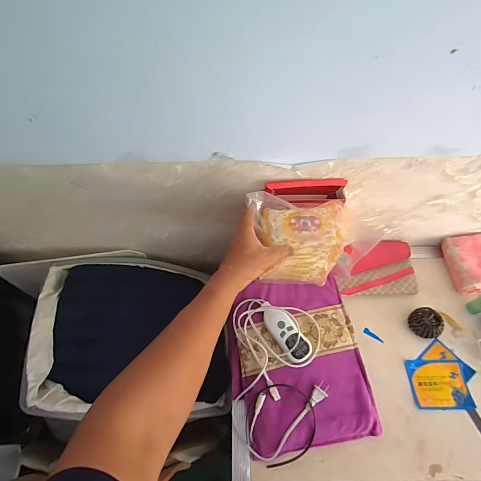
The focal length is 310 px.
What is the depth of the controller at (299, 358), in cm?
57.3
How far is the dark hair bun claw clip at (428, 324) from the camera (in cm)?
64.8
